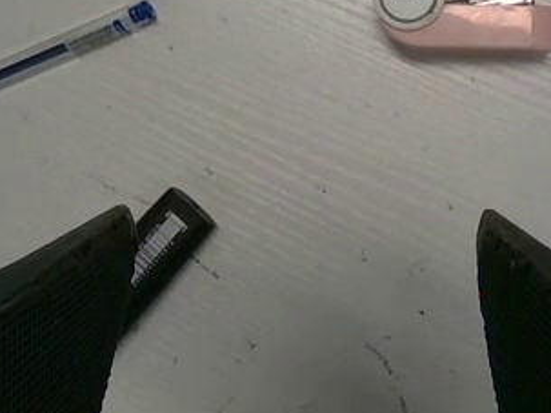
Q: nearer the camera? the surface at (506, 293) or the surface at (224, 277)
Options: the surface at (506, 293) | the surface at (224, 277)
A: the surface at (506, 293)
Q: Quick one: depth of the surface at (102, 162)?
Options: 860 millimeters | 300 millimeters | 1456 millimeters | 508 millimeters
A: 300 millimeters
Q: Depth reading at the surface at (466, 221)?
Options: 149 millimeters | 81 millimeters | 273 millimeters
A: 273 millimeters
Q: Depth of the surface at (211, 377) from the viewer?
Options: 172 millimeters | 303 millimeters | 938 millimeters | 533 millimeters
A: 303 millimeters
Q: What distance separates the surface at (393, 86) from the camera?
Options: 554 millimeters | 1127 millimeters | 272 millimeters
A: 272 millimeters
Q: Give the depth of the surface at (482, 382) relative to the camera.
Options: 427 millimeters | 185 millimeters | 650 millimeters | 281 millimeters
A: 281 millimeters
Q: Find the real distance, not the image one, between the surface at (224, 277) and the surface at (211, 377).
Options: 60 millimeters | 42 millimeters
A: 42 millimeters
